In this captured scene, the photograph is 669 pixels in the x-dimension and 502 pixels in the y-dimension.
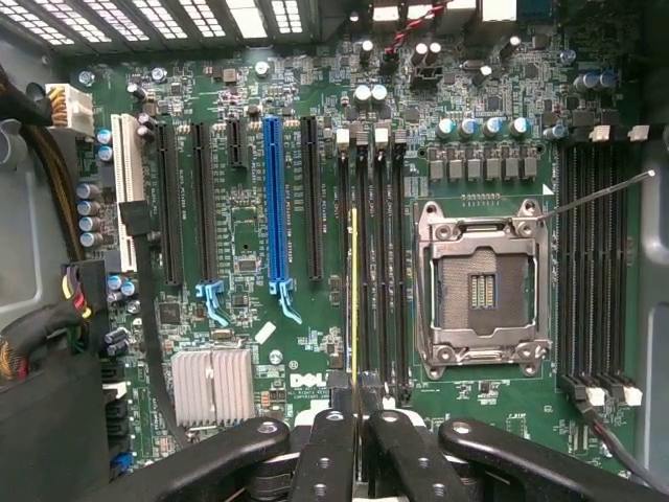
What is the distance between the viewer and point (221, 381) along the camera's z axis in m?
0.236

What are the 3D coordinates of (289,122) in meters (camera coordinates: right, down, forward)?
(-0.025, -0.075, 0.232)

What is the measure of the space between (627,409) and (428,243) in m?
0.156

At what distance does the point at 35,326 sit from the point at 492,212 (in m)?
0.234

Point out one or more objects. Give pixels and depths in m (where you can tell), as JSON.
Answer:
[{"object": "silver heatsink", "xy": [213, 386], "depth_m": 0.238}, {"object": "ram", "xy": [353, 294]}, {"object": "empty CPU socket", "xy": [481, 287], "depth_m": 0.235}]

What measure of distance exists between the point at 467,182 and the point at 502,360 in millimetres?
103

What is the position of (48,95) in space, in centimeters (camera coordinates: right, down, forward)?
(-14.2, -8.0, 20.2)

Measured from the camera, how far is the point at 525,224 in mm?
226

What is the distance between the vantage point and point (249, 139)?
0.766 ft

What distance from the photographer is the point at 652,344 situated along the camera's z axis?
229 mm

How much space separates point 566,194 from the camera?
22.7 centimetres

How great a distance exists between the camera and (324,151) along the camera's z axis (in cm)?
23.2

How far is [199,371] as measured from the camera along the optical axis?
23.4 cm

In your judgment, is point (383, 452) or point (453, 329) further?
point (453, 329)

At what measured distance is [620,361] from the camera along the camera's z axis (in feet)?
0.770

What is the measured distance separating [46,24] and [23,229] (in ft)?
0.330

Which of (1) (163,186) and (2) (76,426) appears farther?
(1) (163,186)

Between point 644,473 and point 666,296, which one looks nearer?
point 644,473
